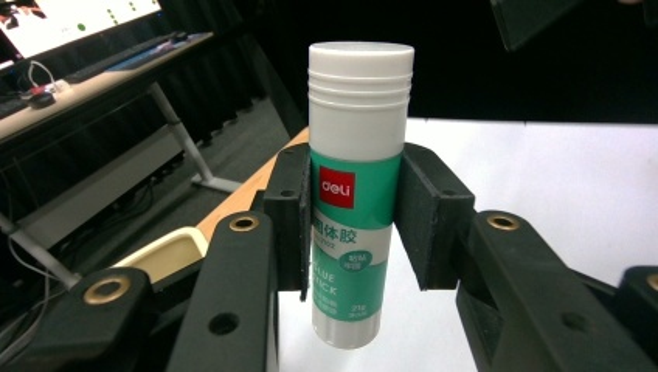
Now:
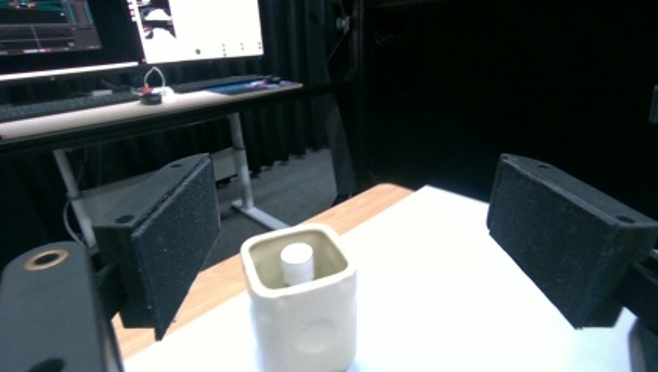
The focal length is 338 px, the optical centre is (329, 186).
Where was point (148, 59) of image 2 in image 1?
[23, 53]
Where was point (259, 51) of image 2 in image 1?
[155, 7]
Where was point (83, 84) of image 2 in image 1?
out of view
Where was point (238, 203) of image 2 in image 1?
[197, 178]
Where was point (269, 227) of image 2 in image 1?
[234, 193]
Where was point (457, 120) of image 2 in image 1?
[387, 25]
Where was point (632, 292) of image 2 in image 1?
on the gripper
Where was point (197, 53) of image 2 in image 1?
[81, 29]
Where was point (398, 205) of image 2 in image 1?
hidden
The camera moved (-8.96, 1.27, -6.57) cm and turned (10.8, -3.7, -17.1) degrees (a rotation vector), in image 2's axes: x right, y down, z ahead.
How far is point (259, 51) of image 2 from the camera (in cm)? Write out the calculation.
Same point in image 1: (155, 7)
Lens distortion: small
With the camera's turn undone = (155, 7) rotated by (-10.8, 3.7, 17.1) degrees = (239, 50)
Disparity in x = 239 − 259 = -20 px
Pixels from centre = 239 − 329 = -90 px
Depth = (focal length × move right − pixels from centre × move ahead) ÷ disparity = (338 × (-8.96) − (-90) × (-6.57)) ÷ (-20) = (-3028.48 − 591.3) ÷ (-20) = -3619.78 ÷ (-20) = 181.0 cm
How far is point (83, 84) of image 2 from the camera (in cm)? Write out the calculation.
Same point in image 1: out of view, so can't triangulate
Estimated depth ≈ 138.0 cm
